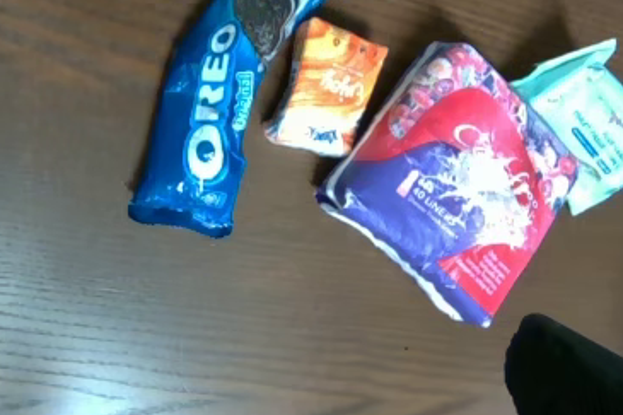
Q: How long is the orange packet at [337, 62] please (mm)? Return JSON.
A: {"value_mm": 71}
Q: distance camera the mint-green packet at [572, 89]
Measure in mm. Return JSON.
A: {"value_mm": 354}
